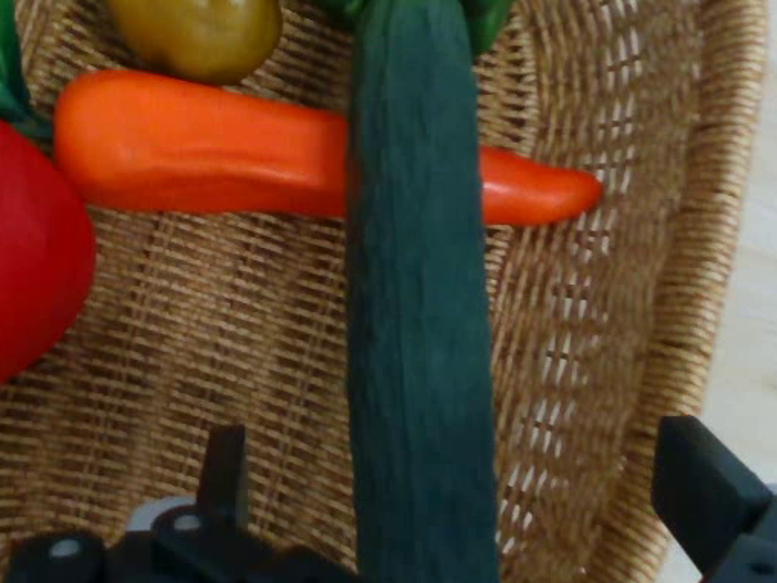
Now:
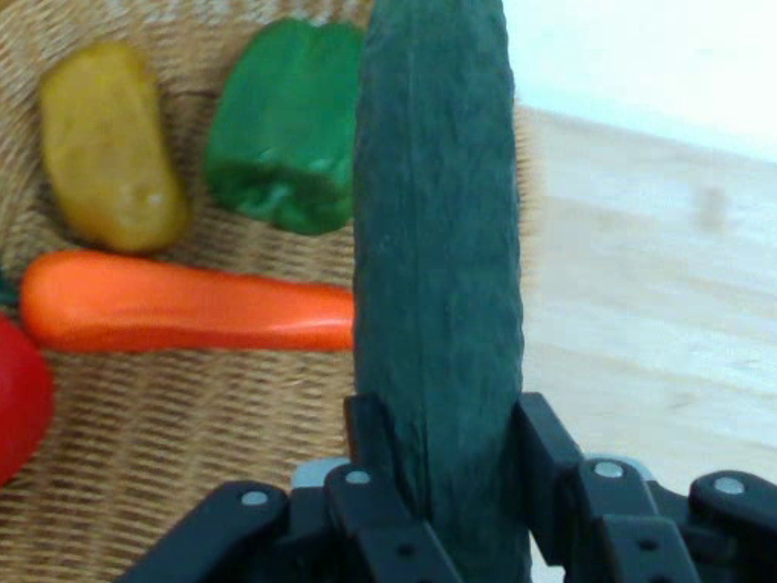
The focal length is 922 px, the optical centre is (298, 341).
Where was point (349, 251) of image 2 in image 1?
[481, 97]
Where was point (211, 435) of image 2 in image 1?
[292, 324]
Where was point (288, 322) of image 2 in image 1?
hidden
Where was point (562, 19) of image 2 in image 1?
out of view
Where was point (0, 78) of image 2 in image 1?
out of view
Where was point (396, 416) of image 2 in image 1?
moved
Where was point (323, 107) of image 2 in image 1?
out of view
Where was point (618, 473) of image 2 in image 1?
out of view
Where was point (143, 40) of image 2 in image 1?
out of view
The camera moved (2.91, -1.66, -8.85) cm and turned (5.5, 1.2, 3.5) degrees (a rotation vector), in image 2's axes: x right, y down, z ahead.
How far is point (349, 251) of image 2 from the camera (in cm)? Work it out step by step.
In image 1: (481, 97)
Lens distortion: small
With the camera's turn undone = (481, 97) rotated by (-5.5, -1.2, -3.5) degrees = (445, 181)
Disparity in x = 445 - 349 = 96 px
Pixels from centre = 445 - 298 = 147 px
Depth = (focal length · move right - pixels from centre · move ahead) / disparity = (922 · 2.91 - 147 · (-8.85)) / 96 = (2683.02 - (-1300.95)) / 96 = 3983.97 / 96 = 41.5 cm
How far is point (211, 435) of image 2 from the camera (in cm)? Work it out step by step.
In image 1: (292, 324)
Lens distortion: small
With the camera's turn undone = (292, 324) rotated by (-5.5, -1.2, -3.5) degrees = (274, 414)
Disparity in x = 274 - 211 = 63 px
Pixels from centre = 274 - 298 = -24 px
Depth = (focal length · move right - pixels from centre · move ahead) / disparity = (922 · 2.91 - (-24) · (-8.85)) / 63 = (2683.02 - 212.4) / 63 = 2470.62 / 63 = 39.2 cm
